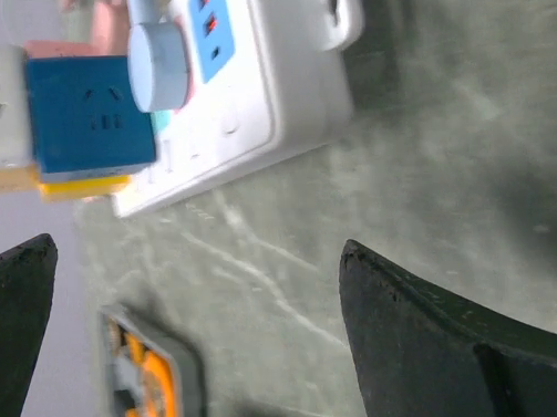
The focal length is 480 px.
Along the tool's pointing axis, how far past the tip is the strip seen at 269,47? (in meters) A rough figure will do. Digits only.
0.04
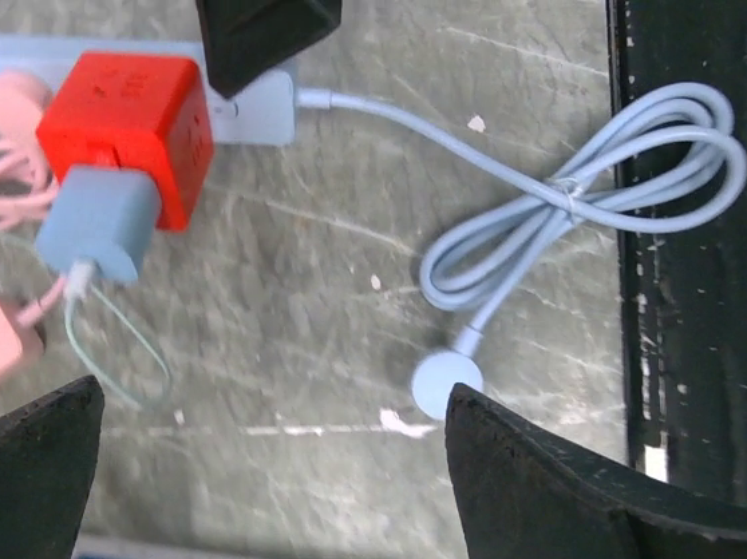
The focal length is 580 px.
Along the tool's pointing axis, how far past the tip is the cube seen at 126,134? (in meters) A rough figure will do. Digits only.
0.14
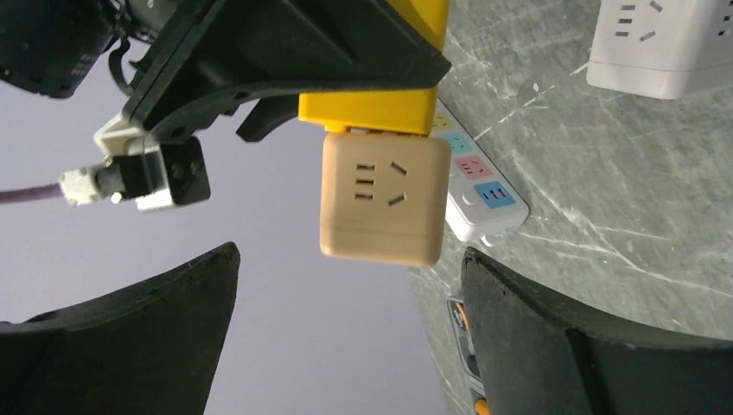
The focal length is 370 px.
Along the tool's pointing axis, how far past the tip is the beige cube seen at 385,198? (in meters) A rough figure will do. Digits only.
0.03
